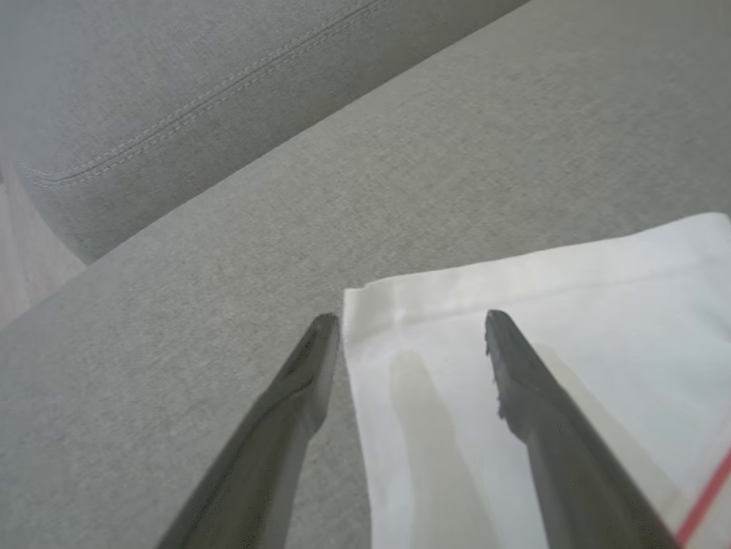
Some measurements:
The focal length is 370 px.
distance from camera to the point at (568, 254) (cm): 12.7
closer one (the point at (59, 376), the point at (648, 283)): point at (648, 283)
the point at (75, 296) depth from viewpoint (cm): 19.5
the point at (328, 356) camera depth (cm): 9.3
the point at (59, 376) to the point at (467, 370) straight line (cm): 17.3
